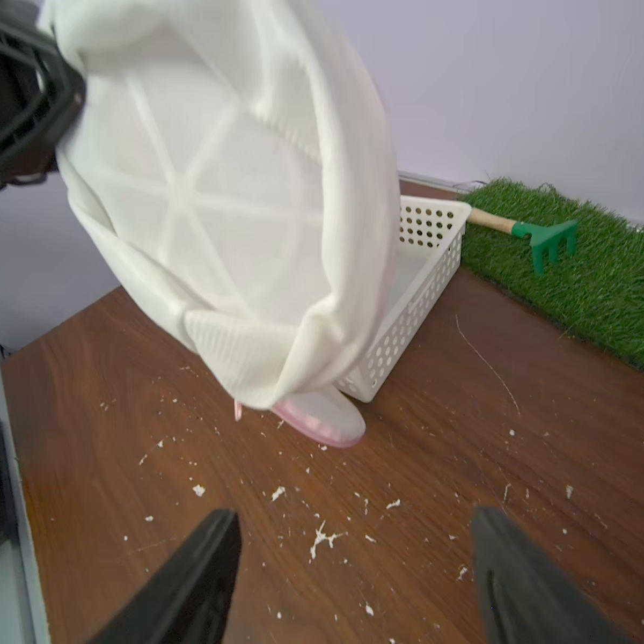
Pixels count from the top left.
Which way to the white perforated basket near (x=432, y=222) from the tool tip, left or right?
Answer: Right
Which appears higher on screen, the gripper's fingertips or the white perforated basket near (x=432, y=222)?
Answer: The white perforated basket near (x=432, y=222)
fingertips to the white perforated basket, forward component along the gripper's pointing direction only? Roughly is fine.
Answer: 41 cm
